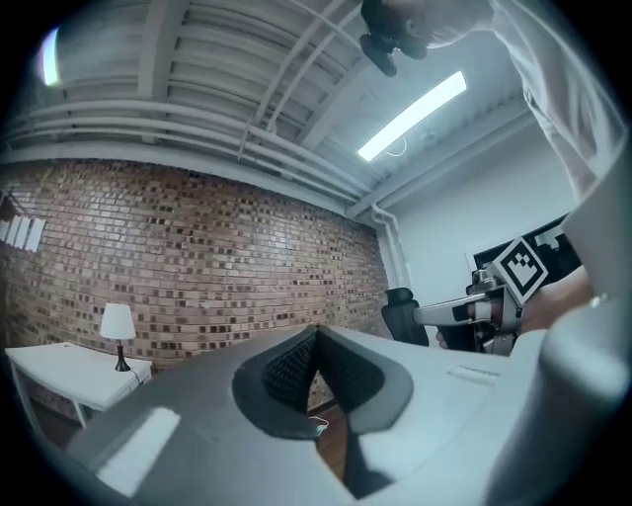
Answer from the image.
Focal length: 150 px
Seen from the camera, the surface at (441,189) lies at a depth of 179 centimeters.
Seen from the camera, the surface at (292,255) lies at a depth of 149 centimeters.
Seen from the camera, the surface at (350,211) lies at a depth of 229 centimeters.
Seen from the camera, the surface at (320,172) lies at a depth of 162 centimeters.
